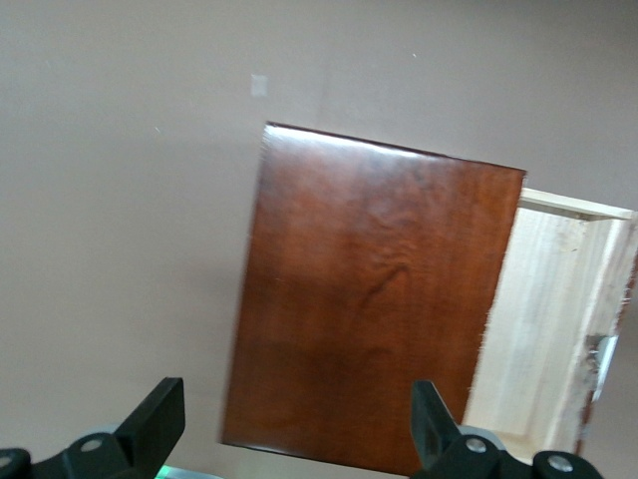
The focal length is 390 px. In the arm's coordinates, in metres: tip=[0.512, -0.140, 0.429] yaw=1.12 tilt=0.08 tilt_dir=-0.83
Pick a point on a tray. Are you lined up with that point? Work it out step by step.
Tray: at (543, 320)
Going straight down, the gripper lands at: (318, 269)
Gap right in the picture ≈ 0.280 m
Gap up in the picture ≈ -0.094 m
Picture right, in the arm's axes = (cos(yaw), sin(yaw)) = (cos(1.12), sin(1.12)) = (0.436, 0.900)
Picture up, in the arm's axes = (-sin(yaw), cos(yaw)) = (-0.900, 0.436)
Move = gap right × picture right + gap up × picture up = 0.280 × (0.436, 0.900) + (-0.094) × (-0.900, 0.436) = (0.207, 0.211) m
New position = tip + move = (0.512, -0.140) + (0.207, 0.211) = (0.719, 0.071) m
Distance to move = √(0.207² + 0.211²) = 0.296 m
Lined up (within 0.02 m)? 0.296 ≥ 0.02, so no
